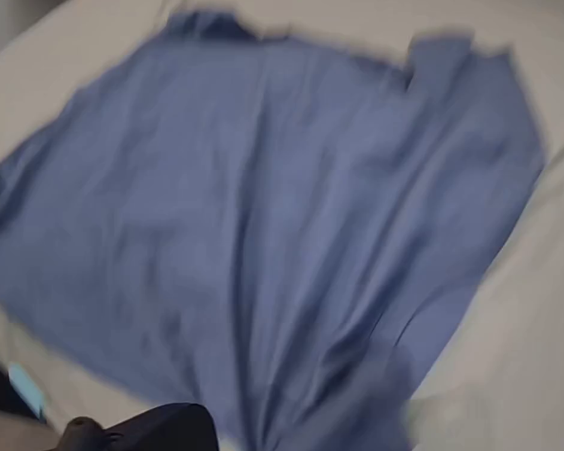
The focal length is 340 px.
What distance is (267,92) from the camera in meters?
0.38

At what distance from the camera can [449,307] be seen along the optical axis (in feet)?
0.75

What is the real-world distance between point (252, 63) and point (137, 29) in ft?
1.01

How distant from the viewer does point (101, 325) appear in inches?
10.14

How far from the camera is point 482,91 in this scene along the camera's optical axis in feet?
1.18

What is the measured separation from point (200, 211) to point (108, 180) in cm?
12.5

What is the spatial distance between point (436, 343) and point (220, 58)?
1.406ft

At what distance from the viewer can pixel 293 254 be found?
0.27 m

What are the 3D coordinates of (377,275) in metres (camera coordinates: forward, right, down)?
(0.245, 0.070, 0.037)

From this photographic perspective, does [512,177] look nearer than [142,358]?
No

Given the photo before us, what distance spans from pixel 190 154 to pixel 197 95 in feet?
0.33

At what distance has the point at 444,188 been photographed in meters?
0.28

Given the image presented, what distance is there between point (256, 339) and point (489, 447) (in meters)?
0.18

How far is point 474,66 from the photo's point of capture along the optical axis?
1.274 feet

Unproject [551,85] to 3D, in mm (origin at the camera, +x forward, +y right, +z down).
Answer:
(374, 387, -228)

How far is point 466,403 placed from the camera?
19.1cm

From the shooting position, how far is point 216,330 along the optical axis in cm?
24.0

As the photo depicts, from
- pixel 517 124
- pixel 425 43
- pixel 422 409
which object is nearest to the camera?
pixel 422 409

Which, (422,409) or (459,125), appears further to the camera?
(459,125)

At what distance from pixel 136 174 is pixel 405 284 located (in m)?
0.28

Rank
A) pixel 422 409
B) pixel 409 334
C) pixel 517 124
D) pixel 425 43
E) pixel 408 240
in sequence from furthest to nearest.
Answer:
pixel 425 43 → pixel 517 124 → pixel 408 240 → pixel 409 334 → pixel 422 409

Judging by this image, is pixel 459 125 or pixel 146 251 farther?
pixel 459 125

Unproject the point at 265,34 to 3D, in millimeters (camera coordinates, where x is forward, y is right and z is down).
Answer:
(466, -41, -281)
